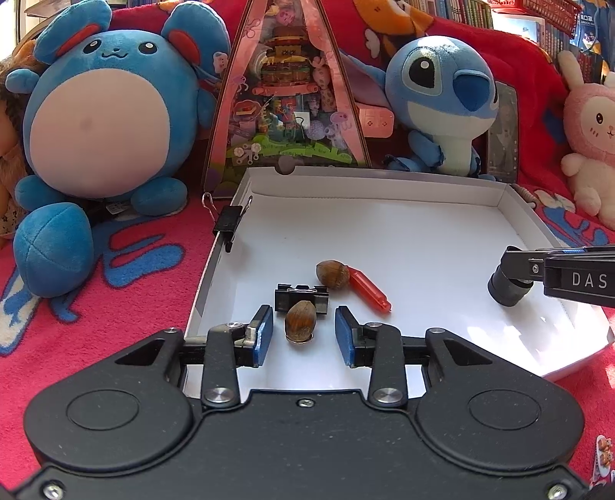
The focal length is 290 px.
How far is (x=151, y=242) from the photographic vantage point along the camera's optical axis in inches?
9.14

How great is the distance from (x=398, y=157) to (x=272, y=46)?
0.183 m

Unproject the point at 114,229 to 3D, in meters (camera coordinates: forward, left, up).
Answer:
(0.244, 0.194, 0.012)

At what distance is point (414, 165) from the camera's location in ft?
0.926

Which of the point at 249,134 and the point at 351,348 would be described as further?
the point at 249,134

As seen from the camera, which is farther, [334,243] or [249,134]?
[249,134]

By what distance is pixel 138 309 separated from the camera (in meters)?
0.175

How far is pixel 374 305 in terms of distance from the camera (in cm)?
18.1

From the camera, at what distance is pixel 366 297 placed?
0.186m

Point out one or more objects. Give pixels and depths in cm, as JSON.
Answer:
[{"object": "black binder clip", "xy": [301, 297], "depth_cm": 17.2}, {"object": "pink triangular toy house", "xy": [284, 96], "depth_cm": 25.3}, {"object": "brown hazelnut", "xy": [301, 325], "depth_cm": 15.7}, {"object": "white cardboard tray", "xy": [384, 181], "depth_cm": 28.1}]

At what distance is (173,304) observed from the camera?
18.2cm

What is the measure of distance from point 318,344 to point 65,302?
0.662 ft

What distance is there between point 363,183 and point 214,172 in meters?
0.153

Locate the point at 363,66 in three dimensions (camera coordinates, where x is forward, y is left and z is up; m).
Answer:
(0.279, -0.066, 0.200)

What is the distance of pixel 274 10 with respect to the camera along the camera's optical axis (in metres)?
0.188

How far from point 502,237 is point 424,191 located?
0.099 m

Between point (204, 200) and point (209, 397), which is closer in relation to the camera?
point (209, 397)

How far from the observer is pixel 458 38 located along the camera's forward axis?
29.4 centimetres
